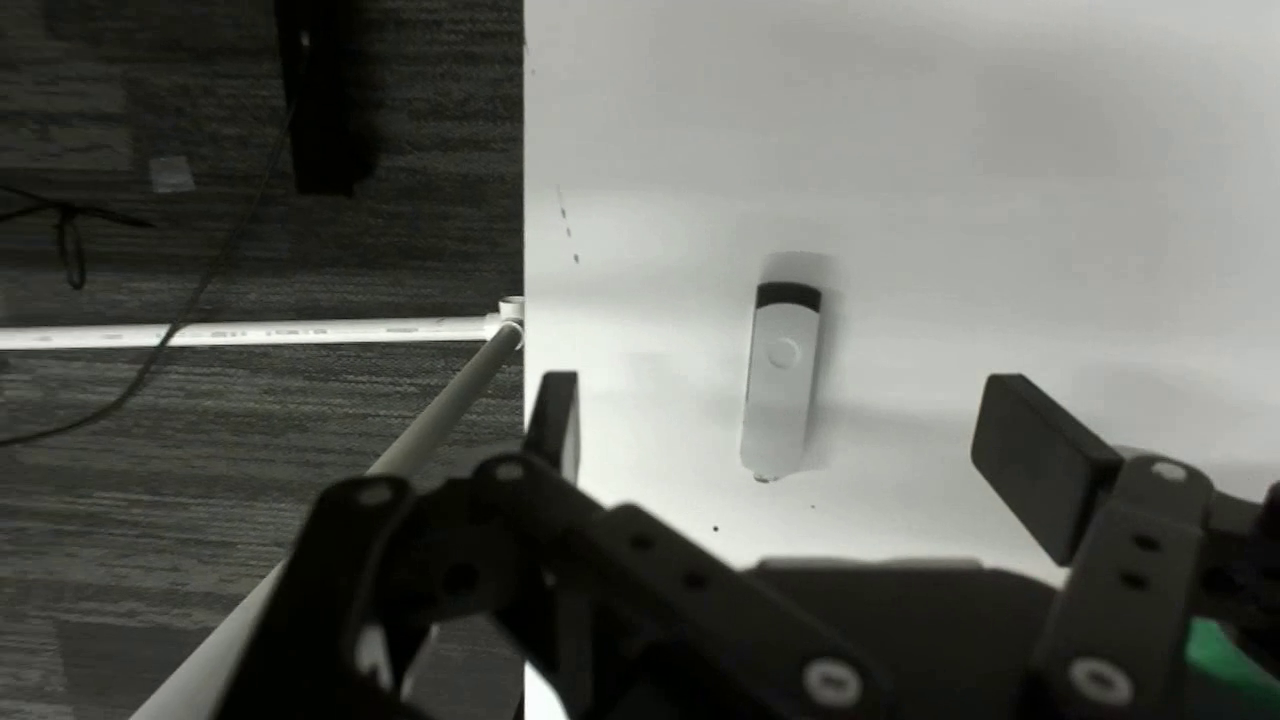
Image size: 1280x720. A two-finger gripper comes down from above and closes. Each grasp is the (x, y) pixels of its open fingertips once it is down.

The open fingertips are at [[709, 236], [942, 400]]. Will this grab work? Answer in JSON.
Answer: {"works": false, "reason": "slips"}

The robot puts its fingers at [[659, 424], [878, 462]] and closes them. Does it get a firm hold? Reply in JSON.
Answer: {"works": true}

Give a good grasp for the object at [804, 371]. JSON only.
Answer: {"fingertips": [[708, 376], [847, 392]]}

